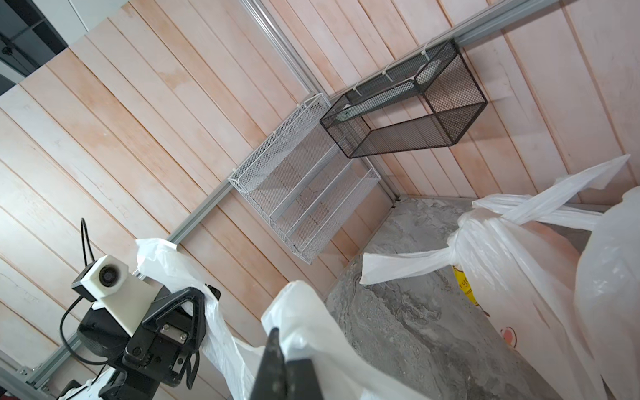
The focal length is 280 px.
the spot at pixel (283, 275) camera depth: 88.2 centimeters.
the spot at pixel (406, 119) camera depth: 72.5 centimeters.
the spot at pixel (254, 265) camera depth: 84.0 centimeters.
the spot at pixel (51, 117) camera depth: 59.9 centimeters.
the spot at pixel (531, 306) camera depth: 36.9 centimeters.
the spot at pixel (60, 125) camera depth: 60.9 centimeters.
